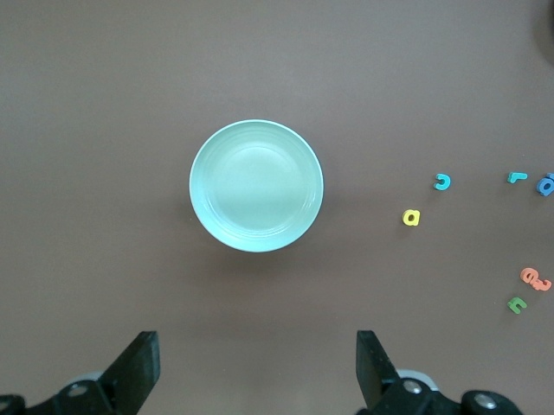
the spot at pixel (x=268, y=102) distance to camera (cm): 49
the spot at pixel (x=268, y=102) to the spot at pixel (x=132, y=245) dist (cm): 31
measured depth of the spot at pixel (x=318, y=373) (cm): 59
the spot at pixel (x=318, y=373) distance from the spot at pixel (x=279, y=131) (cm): 42
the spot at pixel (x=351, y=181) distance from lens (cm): 52
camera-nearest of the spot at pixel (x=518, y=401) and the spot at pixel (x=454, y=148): spot at pixel (x=454, y=148)
